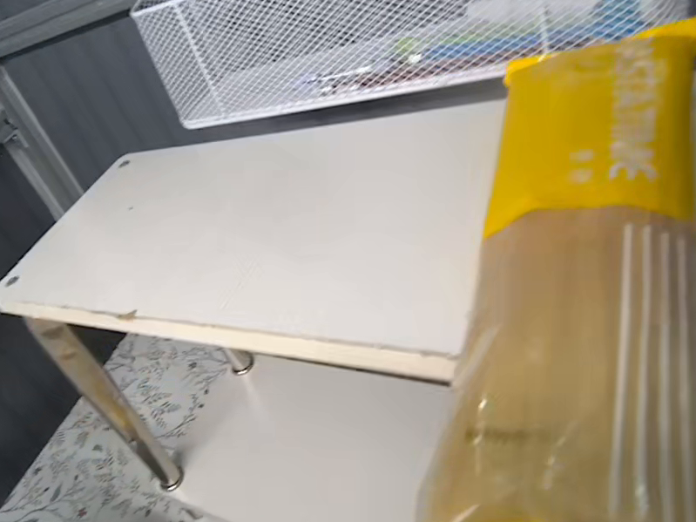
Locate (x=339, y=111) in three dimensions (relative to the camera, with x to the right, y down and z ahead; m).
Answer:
(-0.013, -0.121, 0.531)

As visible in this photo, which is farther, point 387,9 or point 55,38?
point 55,38

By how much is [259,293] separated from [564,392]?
0.18 m

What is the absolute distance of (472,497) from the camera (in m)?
0.17

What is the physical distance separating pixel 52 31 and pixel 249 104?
347 millimetres

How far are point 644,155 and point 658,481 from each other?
0.451ft

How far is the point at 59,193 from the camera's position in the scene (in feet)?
2.95

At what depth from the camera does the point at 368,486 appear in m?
0.55

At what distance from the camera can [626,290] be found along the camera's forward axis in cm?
21.1

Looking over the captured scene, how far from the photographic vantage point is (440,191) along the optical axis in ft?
1.14

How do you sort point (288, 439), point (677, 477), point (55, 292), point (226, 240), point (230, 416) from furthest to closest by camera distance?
point (230, 416), point (288, 439), point (55, 292), point (226, 240), point (677, 477)

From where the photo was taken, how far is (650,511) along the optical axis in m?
0.16

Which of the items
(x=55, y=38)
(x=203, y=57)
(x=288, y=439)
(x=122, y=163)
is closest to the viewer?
(x=203, y=57)

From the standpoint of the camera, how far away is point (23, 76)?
0.79 metres

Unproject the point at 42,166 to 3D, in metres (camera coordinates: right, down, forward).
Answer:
(-0.485, -0.140, 0.870)

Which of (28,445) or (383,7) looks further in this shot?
(28,445)

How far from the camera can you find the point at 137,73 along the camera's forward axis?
714 millimetres

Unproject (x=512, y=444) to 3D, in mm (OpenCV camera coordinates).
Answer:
(45, 50, 175)

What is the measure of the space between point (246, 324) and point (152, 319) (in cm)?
7.4

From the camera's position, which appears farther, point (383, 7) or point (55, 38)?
point (55, 38)

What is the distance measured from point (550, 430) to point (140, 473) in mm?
675

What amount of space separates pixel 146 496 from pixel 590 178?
635 mm

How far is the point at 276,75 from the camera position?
19.21 inches
